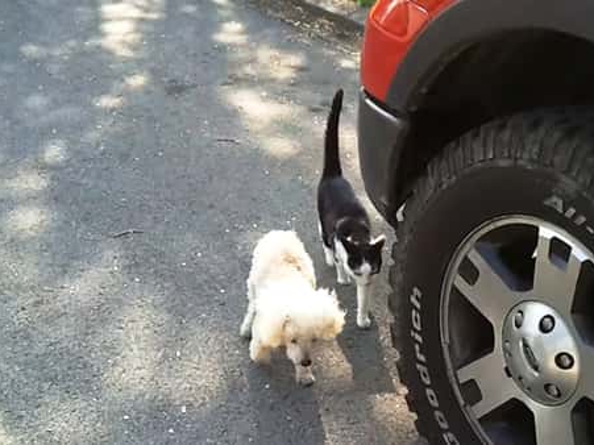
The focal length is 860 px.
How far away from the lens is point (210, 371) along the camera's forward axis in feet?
10.2

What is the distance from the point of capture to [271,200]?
416 centimetres

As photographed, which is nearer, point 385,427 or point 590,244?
point 590,244

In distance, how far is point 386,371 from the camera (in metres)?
3.13

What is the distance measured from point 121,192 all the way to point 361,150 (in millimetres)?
1933

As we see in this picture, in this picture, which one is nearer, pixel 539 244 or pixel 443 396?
pixel 539 244

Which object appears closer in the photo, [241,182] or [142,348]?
[142,348]

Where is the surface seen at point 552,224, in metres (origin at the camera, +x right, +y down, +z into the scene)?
(0.59, 0.00, 2.01)

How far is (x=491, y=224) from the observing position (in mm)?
2173

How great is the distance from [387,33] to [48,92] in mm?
3428

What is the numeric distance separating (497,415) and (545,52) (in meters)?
0.98

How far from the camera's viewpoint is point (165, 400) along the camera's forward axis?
9.74ft

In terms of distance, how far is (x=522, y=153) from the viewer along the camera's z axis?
2.06 meters

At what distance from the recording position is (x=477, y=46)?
2233 millimetres

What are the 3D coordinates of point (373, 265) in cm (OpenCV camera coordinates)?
(29, 16, 323)

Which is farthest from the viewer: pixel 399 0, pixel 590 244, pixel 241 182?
pixel 241 182

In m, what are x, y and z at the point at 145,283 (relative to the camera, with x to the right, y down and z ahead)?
(-0.63, 0.26, 3.60)

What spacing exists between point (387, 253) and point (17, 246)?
5.40 feet

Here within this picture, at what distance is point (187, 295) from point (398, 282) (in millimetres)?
1248

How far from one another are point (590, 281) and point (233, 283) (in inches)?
73.2

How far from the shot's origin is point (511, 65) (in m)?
2.34

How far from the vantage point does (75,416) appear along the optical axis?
2.91 meters

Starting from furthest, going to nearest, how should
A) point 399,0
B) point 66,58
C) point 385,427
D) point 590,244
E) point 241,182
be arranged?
point 66,58, point 241,182, point 385,427, point 399,0, point 590,244
